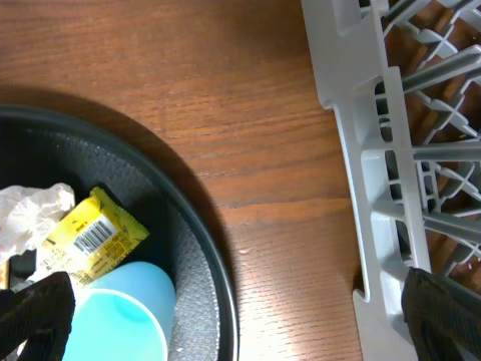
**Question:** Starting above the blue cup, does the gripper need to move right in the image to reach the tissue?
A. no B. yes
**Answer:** A. no

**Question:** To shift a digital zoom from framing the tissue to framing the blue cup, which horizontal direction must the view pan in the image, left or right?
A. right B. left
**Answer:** A. right

